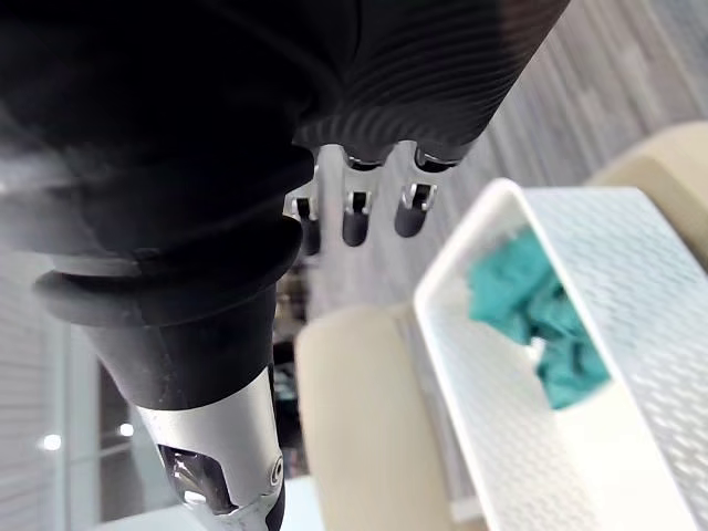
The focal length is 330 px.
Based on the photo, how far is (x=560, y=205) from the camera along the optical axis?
28.8 cm

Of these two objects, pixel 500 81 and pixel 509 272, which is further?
pixel 509 272

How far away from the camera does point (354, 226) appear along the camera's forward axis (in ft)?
0.661

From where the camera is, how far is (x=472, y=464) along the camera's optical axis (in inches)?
15.95

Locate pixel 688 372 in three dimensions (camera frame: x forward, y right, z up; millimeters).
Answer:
(220, 233, -64)

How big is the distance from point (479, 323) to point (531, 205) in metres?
0.222

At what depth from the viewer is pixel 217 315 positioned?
2.64 inches

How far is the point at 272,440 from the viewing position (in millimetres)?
101

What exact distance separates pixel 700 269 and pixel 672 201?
2.39 inches

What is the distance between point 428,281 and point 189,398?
0.422 meters

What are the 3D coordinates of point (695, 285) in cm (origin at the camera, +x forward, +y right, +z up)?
(25.5, 27.4, -0.7)

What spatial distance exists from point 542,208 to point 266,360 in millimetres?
285

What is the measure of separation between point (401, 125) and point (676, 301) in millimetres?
288

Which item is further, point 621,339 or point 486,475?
point 486,475

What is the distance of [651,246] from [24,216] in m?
0.375

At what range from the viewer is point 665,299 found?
0.812ft

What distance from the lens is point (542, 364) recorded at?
0.418 metres

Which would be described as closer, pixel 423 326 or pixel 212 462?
pixel 212 462

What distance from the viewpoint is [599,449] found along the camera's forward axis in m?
0.379

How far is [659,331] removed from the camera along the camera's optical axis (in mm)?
234

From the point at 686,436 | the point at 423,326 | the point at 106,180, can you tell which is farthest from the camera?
the point at 423,326

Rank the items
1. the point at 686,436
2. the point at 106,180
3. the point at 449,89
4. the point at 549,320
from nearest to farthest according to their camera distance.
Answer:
the point at 106,180, the point at 449,89, the point at 686,436, the point at 549,320

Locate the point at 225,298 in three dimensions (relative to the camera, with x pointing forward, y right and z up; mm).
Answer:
(62, -22, -4)
